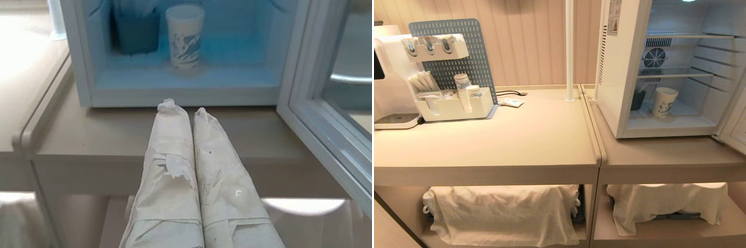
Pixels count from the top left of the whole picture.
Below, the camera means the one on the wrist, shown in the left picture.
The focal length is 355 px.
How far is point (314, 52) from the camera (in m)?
0.479
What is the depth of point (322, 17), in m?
0.450
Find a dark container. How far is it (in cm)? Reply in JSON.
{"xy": [137, 32], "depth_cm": 67.4}
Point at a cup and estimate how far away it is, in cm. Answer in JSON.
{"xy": [184, 35], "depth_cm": 60.5}
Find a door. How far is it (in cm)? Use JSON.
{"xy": [353, 127], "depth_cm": 46.4}
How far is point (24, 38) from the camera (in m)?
0.942
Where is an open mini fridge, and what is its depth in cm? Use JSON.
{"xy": [77, 58], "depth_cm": 57.2}
